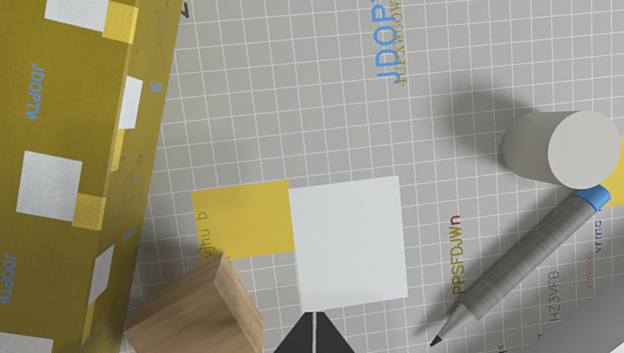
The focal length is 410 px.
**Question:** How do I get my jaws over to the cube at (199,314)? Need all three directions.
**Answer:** Left by 4.1 centimetres; up by 0.2 centimetres; forward by 0.2 centimetres

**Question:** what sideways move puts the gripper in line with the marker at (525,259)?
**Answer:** Right by 9.5 centimetres

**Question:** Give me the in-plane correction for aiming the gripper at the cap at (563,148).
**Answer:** Right by 9.5 centimetres; up by 5.4 centimetres

